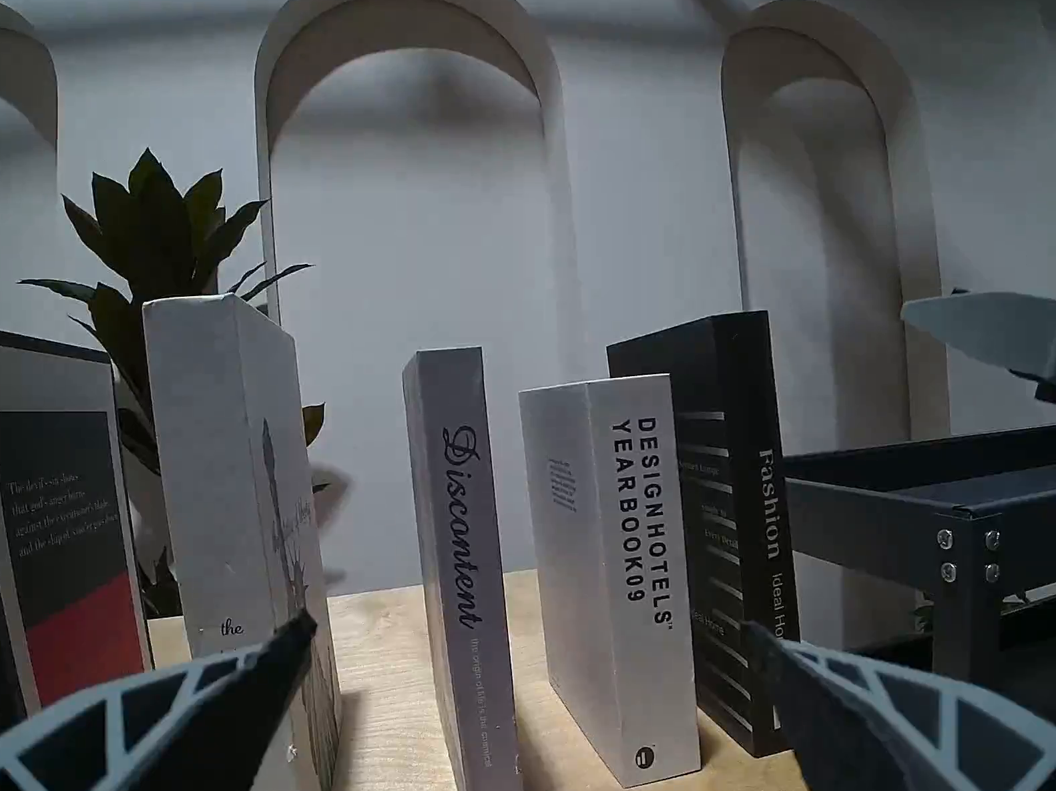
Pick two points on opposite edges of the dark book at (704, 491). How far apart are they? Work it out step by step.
Physical span: about 25.1 cm
Edges: (686, 323), (731, 736)
Apparent span = sqrt((731 - 686)^2 + (736 - 323)^2) = 415 px
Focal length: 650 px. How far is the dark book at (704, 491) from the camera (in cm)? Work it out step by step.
Distance = focal length * physical span / apparent span = 650 * 25.1 / 415 = 39.3 cm
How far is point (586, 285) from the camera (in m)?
1.734
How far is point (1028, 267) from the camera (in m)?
2.140
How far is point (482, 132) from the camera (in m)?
1.822
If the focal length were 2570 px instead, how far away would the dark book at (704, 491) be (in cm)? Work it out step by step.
Distance = focal length * physical span / apparent span = 2570 * 25.1 / 415 = 155.4 cm
